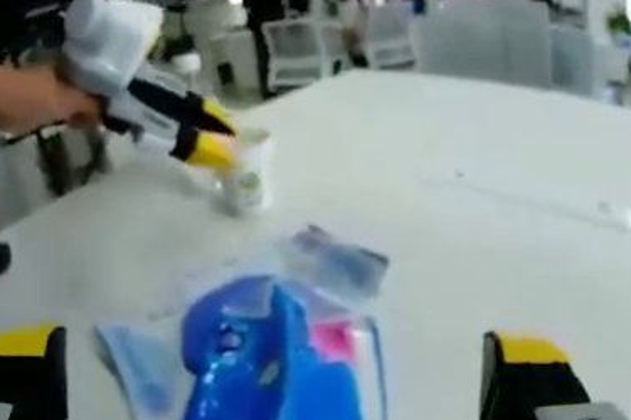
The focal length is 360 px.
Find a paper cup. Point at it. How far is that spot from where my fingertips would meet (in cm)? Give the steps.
Where the fingertips would meet: pixel (298, 322), depth ~ 12.8 cm
Paper cup: pixel (246, 183), depth ~ 38.0 cm
Forward = object depth - fingertip depth = 38.0 - 12.8 = 25.2 cm
Right of the fingertips ~ -3.5 cm
Down from the fingertips ~ -4.8 cm
Straight-line distance = sqrt(forward**2 + right**2 + down**2) = sqrt(25.2**2 + (-3.5)**2 + (-4.8)**2) = 25.9 cm
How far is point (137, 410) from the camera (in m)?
0.175
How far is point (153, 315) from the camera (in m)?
0.261
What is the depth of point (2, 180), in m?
1.407
